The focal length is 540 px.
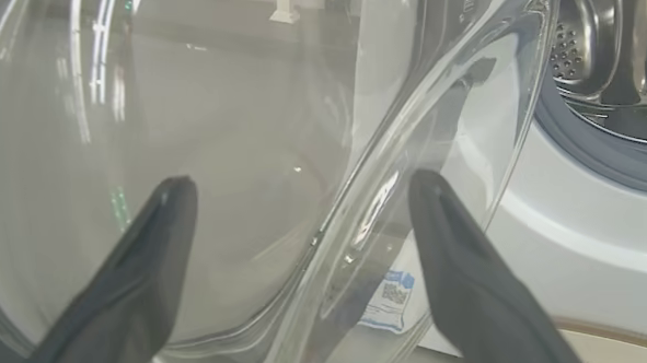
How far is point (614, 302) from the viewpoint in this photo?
1.847 ft

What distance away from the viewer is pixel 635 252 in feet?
1.765

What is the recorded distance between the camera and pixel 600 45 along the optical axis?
727mm

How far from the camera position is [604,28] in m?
0.717

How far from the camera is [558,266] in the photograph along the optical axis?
555 millimetres
